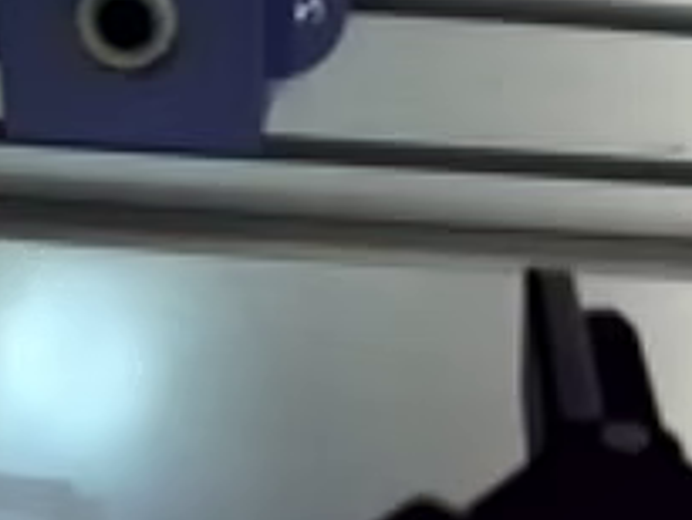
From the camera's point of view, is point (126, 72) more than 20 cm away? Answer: Yes
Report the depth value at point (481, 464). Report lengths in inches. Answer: I'd say 17.4 in.
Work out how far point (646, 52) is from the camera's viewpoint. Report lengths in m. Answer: The depth is 0.364 m.
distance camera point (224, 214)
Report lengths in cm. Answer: Around 40.4 cm.
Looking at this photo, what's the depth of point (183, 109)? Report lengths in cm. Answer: 35.8 cm from the camera.
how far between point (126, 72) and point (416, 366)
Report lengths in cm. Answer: Around 13.7 cm, point to point.
